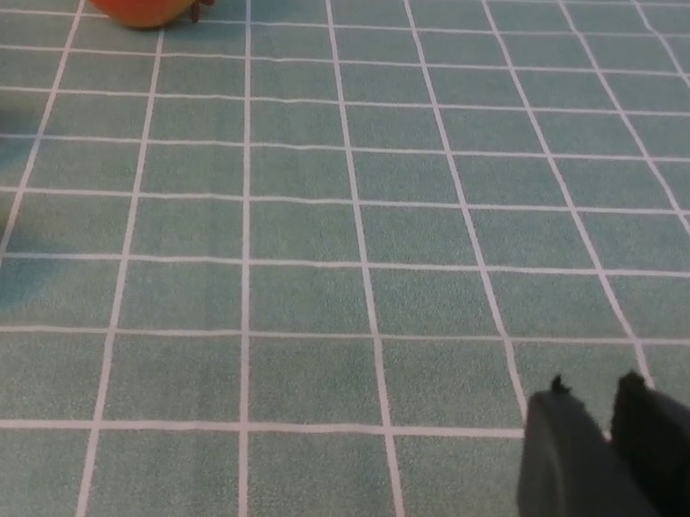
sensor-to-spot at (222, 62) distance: 44.0 cm.
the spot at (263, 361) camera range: 29.3 cm.
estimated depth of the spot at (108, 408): 27.2 cm.
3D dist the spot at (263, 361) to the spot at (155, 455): 5.2 cm.
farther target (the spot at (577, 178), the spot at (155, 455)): The spot at (577, 178).
